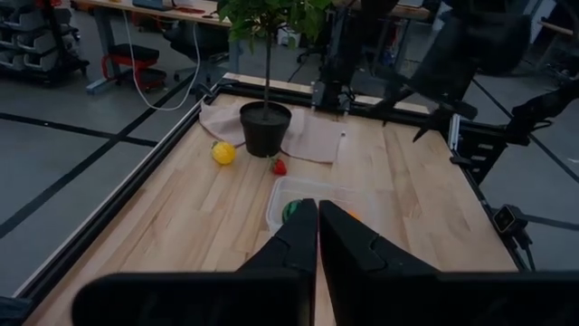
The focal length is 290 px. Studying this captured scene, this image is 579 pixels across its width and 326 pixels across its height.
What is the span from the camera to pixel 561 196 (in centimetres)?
224.5

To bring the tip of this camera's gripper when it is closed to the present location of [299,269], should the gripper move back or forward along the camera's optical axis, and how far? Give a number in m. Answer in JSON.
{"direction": "back", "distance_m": 0.051}

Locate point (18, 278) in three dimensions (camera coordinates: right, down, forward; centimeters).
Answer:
(-114.8, 47.3, 122.3)

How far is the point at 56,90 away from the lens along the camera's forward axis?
2536 millimetres

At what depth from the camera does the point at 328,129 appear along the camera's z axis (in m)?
0.846

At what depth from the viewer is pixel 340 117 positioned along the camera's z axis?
0.932 metres

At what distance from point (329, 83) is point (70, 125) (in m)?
2.150

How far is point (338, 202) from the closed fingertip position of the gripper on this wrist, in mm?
432

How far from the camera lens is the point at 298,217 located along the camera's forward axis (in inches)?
3.45

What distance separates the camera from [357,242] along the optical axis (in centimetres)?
7.2

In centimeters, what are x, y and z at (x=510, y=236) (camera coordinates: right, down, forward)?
(43.4, 14.0, 57.4)

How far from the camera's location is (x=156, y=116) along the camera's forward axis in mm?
2409

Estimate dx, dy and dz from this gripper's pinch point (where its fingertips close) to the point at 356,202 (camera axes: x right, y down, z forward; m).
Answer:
(0.106, 0.046, 0.414)

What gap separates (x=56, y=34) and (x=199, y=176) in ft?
9.537

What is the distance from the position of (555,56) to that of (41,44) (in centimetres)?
671.8

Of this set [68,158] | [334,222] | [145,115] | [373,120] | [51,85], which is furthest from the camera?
[51,85]

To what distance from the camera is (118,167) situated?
1.837 meters

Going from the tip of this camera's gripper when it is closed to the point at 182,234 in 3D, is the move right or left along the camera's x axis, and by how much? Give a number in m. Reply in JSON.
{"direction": "left", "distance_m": 0.195}

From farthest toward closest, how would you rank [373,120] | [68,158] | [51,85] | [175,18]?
[51,85] > [175,18] > [68,158] > [373,120]

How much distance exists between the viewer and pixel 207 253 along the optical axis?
47.3 cm

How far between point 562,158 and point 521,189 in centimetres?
95.6

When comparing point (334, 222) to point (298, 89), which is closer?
point (334, 222)

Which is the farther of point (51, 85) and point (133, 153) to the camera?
point (51, 85)

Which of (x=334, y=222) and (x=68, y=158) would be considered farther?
(x=68, y=158)

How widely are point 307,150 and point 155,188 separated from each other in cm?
36.1

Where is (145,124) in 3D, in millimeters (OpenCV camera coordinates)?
(-1147, -324, 2288)

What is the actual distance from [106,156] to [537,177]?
10.907 ft
